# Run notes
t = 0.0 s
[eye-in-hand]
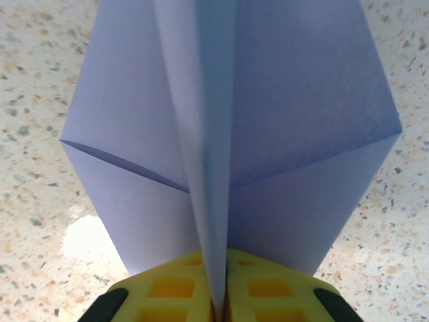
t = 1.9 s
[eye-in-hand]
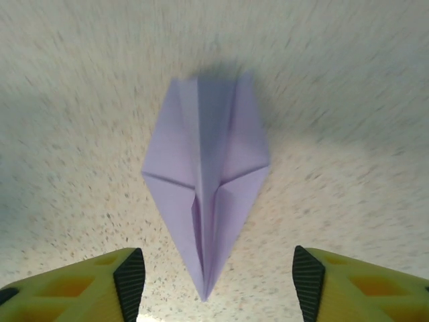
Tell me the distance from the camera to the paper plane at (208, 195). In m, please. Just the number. 0.236
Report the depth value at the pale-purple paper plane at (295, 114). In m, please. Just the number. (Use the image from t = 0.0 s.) 0.087
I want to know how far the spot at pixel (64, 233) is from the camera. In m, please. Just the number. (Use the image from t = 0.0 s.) 0.102
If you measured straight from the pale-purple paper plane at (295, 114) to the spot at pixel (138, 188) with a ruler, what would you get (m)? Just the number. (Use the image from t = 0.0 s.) 0.060
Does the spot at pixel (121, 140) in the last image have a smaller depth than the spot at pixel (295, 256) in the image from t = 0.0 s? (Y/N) N
